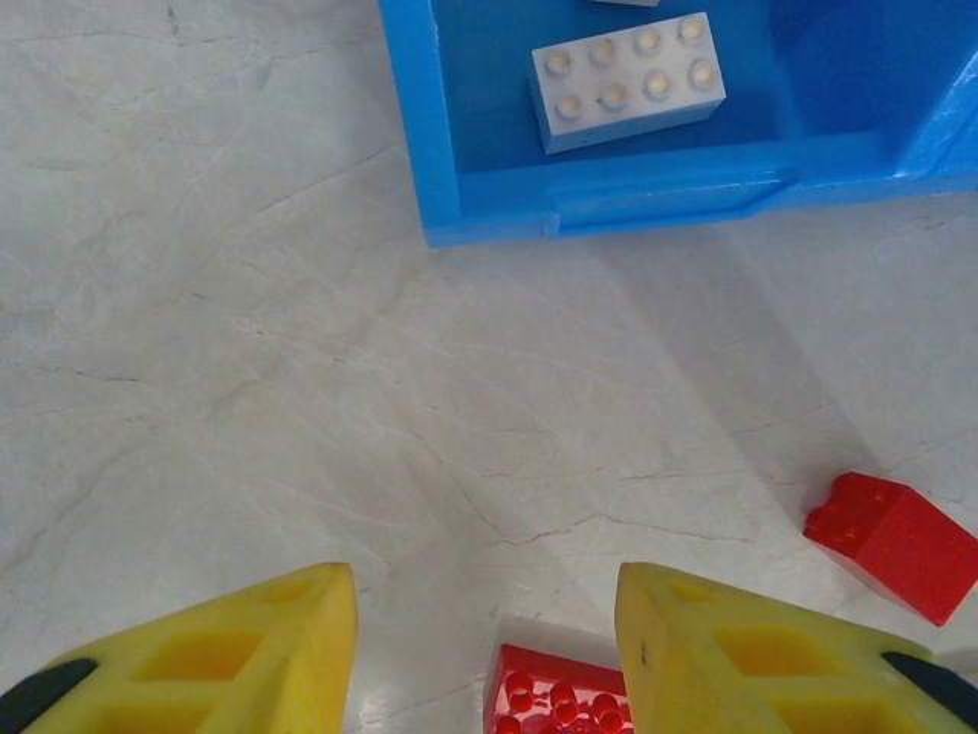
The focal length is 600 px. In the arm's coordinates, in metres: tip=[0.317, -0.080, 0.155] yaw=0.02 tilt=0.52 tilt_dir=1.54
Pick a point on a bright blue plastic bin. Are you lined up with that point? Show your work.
Bright blue plastic bin: pixel (850, 106)
Spot straight below the gripper: (473, 483)
Error right in the image ≈ 0.123 m
Error up in the image ≈ 0.125 m
Image right, in the arm's axes = (cos(yaw), sin(yaw)) = (cos(0.02), sin(0.02)) = (1.000, 0.020)
Image up, in the arm's axes = (-sin(yaw), cos(yaw)) = (-0.020, 1.000)
Move = error right × image right + error up × image up = 0.123 × (1.000, 0.020) + 0.125 × (-0.020, 1.000) = (0.120, 0.127) m
New position = tip + move = (0.317, -0.080) + (0.120, 0.127) = (0.437, 0.047) m
Distance to move = √(0.120² + 0.127²) = 0.175 m
Lined up (within 0.02 m)? 0.175 ≥ 0.02, so no
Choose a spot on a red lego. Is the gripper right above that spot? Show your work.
Red lego: pixel (874, 520)
Spot straight below the gripper: (473, 483)
Error right in the image ≈ 0.136 m
Error up in the image ≈ -0.011 m
Image right, in the arm's axes = (cos(yaw), sin(yaw)) = (cos(0.02), sin(0.02)) = (1.000, 0.020)
Image up, in the arm's axes = (-sin(yaw), cos(yaw)) = (-0.020, 1.000)
Move = error right × image right + error up × image up = 0.136 × (1.000, 0.020) + (-0.011) × (-0.020, 1.000) = (0.136, -0.008) m
New position = tip + move = (0.317, -0.080) + (0.136, -0.008) = (0.453, -0.088) m
Distance to move = √(0.136² + (-0.008)²) = 0.136 m
Lined up (within 0.02 m)? 0.136 ≥ 0.02, so no
